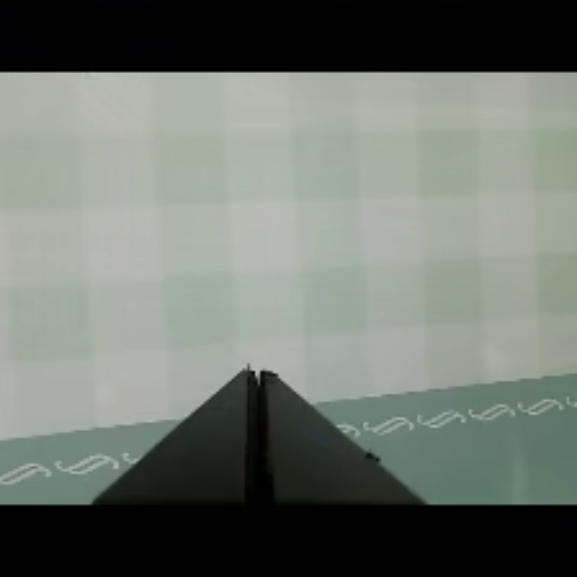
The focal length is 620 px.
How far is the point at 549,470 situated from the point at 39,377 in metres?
0.310

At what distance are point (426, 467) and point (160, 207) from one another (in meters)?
0.217

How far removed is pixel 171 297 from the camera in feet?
1.092

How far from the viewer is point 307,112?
34.8 centimetres

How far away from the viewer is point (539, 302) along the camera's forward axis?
0.383 meters

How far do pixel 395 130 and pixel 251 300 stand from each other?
0.131 metres

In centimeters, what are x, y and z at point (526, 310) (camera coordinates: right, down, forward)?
(15.9, 0.7, 38.2)

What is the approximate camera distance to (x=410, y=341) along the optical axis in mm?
365

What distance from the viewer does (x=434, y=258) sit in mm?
367

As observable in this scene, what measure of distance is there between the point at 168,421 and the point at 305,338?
0.088 metres

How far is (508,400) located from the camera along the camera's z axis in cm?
38.1

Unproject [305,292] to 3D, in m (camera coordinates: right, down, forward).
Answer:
(0.020, -0.003, 0.350)

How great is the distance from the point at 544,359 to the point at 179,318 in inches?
8.97

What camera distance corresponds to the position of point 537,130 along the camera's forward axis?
380 millimetres

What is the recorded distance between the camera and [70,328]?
0.321m

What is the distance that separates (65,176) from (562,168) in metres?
0.296

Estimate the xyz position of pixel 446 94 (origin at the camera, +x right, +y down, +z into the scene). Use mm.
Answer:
(106, -122, 367)

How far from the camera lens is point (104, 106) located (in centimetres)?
32.3
